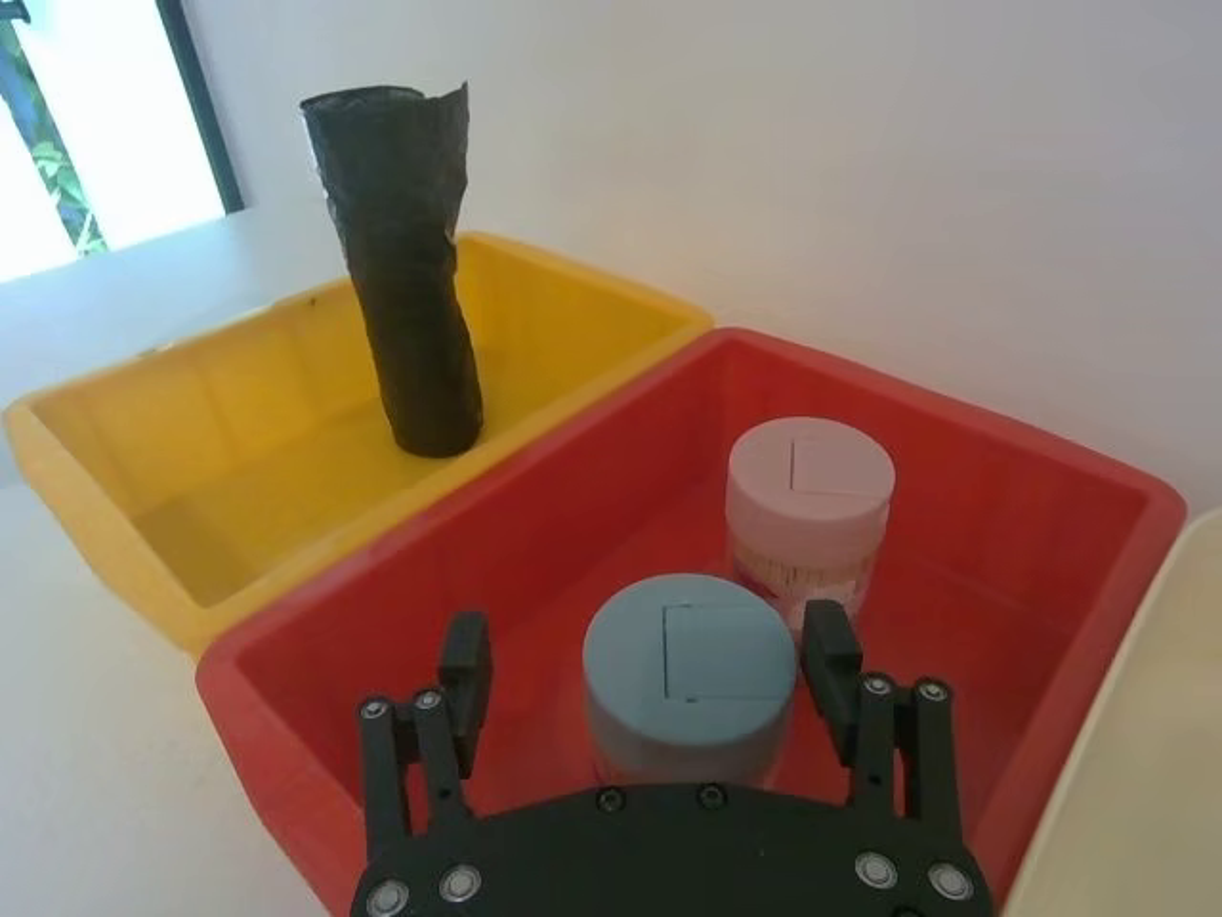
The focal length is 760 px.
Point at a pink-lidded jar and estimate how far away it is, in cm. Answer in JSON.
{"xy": [810, 501], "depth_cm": 21.7}
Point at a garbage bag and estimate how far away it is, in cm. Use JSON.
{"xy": [405, 266], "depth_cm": 30.6}
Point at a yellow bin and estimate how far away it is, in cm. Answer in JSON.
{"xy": [210, 478], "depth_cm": 35.9}
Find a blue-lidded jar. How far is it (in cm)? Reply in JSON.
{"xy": [688, 669], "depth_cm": 17.1}
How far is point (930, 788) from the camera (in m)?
0.125
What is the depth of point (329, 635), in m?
0.219
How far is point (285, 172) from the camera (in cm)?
71.6
